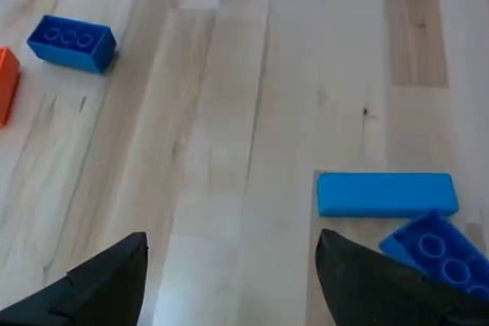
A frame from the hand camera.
The width of the blue block located at x=72, y=43 is 3.7 centimetres.
The length of the blue block located at x=72, y=43 is about 7.0 centimetres.
The direct distance between the blue brick located at x=429, y=245 and the blue block located at x=72, y=43 works out to 28.6 centimetres.
The distance from the camera to the blue brick located at x=429, y=245 is 18.2 centimetres.
